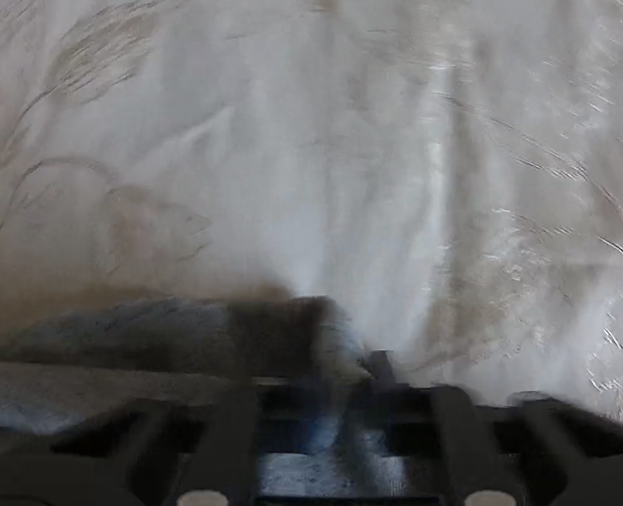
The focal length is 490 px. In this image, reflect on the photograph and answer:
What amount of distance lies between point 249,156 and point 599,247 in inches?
6.05

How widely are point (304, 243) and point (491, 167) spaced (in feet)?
0.280

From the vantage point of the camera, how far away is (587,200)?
0.191 m

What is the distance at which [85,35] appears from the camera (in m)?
0.214

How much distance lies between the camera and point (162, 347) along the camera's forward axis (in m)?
0.154

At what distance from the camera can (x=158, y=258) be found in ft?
0.597

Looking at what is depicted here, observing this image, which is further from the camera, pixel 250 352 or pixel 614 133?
pixel 614 133

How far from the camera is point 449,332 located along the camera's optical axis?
17.9 cm

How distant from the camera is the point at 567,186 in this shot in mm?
192

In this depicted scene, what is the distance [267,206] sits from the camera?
0.617 feet

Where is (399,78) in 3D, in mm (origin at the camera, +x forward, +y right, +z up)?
(205, 38, 77)

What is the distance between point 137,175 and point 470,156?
0.140m

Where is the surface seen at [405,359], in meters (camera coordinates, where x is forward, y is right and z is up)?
(0.178, 0.035, -0.040)

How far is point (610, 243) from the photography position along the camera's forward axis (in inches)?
7.31

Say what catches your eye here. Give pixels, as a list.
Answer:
- sweatpants (86, 377)

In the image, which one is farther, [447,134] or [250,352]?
[447,134]

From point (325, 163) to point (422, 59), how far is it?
0.070 m
